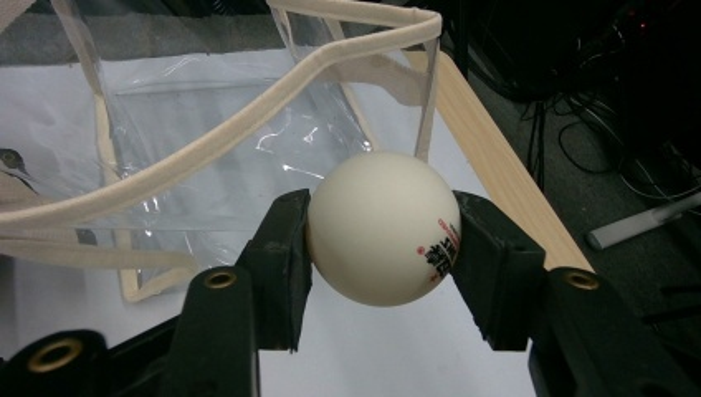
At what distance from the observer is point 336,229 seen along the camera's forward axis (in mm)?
82

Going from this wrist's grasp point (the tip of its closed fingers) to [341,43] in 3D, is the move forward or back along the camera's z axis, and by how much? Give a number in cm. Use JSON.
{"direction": "forward", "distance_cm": 5.7}

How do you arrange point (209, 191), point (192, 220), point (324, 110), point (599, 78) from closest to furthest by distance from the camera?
1. point (192, 220)
2. point (209, 191)
3. point (324, 110)
4. point (599, 78)

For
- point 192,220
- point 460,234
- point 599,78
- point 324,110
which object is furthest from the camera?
point 599,78

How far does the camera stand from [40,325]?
0.800ft

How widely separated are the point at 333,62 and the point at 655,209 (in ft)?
5.47

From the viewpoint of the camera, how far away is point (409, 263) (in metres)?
0.08

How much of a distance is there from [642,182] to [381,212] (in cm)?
178.1

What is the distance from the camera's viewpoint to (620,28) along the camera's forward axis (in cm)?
147.1

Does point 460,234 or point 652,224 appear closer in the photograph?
point 460,234

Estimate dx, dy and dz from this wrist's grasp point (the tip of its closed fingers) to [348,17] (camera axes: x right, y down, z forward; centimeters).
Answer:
(-1.0, -10.5, 8.4)

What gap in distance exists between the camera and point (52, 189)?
282mm

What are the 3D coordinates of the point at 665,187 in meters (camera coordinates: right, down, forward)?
(1.268, -0.041, 1.433)

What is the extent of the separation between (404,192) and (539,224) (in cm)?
40.3

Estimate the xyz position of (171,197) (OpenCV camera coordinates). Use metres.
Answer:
(-0.154, 0.000, 0.308)

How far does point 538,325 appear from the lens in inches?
2.78

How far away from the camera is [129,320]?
25.8cm

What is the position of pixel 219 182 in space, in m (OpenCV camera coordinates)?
(-0.119, -0.014, 0.326)

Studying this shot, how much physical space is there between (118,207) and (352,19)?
0.494 feet

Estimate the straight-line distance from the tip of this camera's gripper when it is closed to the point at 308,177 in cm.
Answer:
24.6

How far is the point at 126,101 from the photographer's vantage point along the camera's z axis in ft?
1.12

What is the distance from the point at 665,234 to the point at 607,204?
25.4 centimetres

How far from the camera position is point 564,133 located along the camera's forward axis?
58.48 inches

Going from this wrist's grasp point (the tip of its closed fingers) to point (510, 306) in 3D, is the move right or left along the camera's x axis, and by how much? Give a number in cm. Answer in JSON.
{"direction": "right", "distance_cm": 2.4}

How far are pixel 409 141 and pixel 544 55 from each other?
124.1 centimetres

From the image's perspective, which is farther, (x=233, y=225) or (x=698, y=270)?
(x=698, y=270)

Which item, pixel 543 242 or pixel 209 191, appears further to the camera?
pixel 543 242
